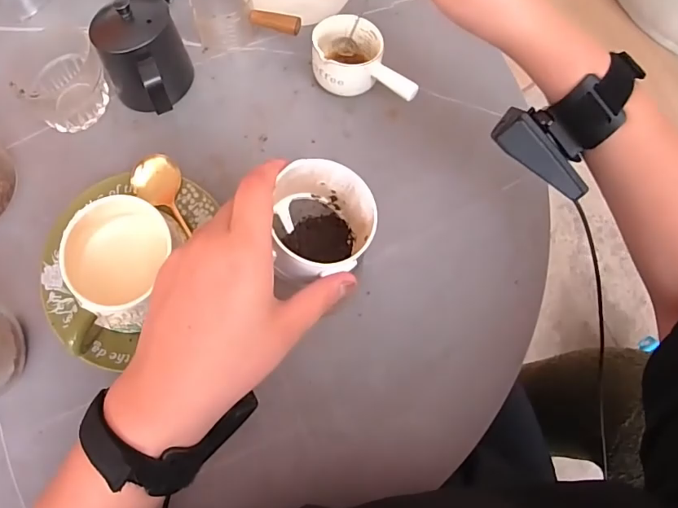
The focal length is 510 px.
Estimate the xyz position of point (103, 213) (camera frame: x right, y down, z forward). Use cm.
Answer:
(-17.1, -3.0, 33.9)

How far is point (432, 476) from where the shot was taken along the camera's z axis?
1.211 feet

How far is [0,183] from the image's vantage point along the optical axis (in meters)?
0.388

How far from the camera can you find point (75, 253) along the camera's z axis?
338 mm

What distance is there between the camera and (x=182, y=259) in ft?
0.796

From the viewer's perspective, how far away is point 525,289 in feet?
1.358

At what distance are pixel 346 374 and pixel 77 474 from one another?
0.697ft

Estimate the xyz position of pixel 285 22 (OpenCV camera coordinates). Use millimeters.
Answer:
(-41, -211, 425)

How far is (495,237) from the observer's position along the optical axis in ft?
1.400

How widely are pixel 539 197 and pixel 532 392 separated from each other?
30.1 cm

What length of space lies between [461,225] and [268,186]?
0.715ft

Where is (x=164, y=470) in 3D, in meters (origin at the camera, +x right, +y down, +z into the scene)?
(-0.082, 0.107, 0.220)

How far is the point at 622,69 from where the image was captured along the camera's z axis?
25.7 centimetres

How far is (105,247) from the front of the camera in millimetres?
378

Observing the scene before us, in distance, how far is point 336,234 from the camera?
1.110 feet
